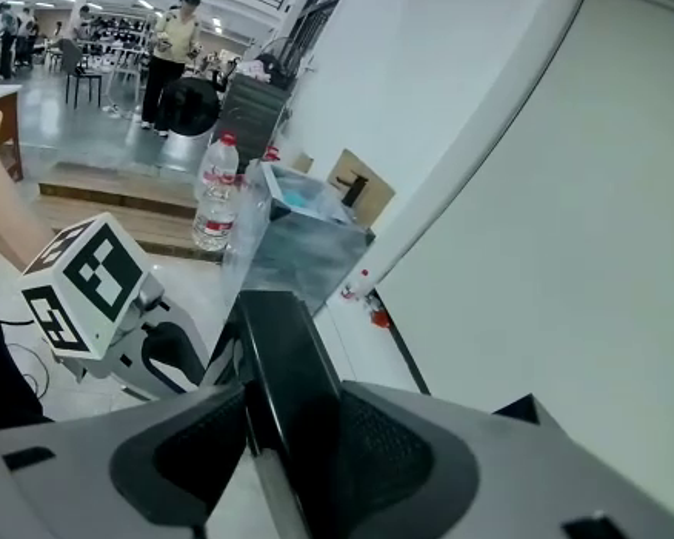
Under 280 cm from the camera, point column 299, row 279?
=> yes
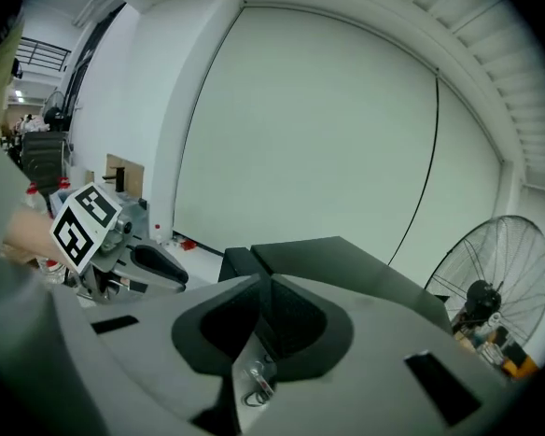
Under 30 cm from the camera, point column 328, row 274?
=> yes
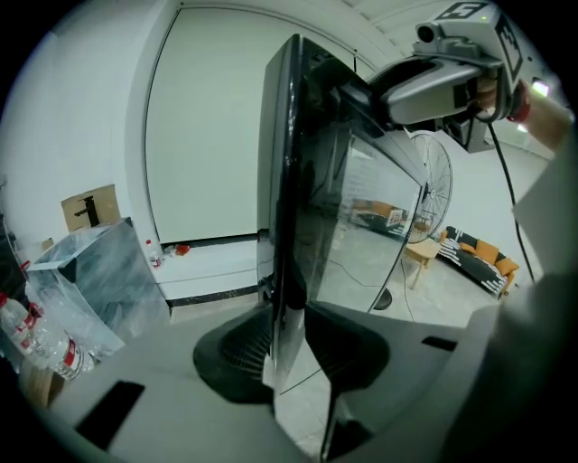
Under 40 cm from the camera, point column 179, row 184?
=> no
